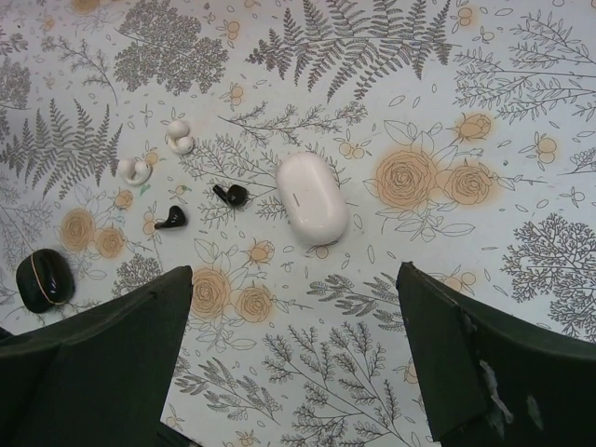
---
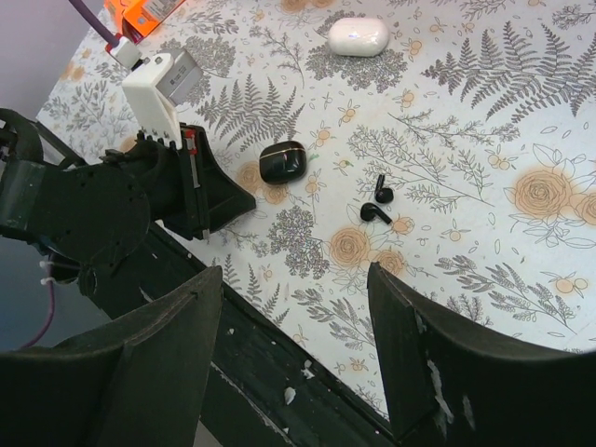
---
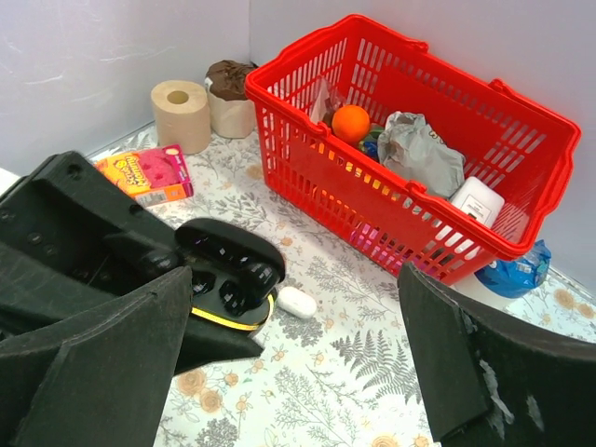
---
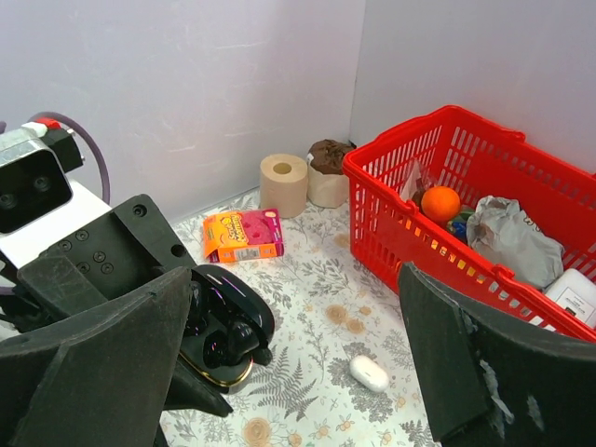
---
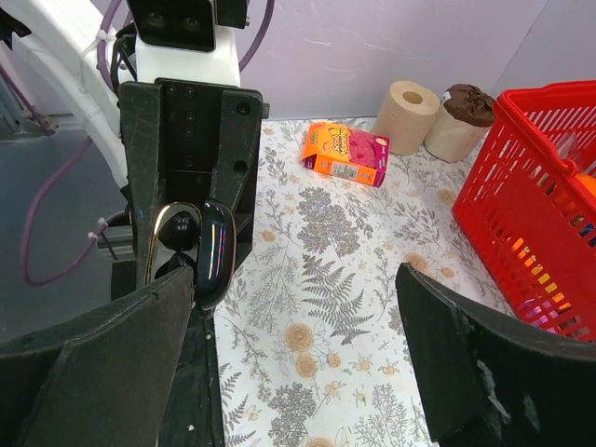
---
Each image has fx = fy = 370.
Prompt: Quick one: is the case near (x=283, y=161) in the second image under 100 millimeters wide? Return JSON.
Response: {"estimate": true}

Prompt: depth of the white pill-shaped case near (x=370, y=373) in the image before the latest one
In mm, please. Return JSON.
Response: {"estimate_mm": 577}

